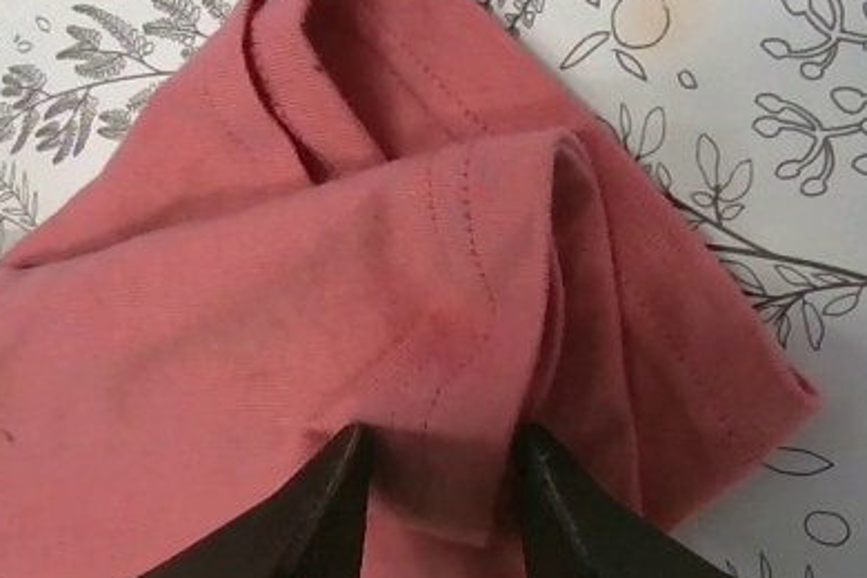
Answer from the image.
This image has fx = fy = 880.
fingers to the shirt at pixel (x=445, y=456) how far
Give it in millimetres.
approximately 9 mm

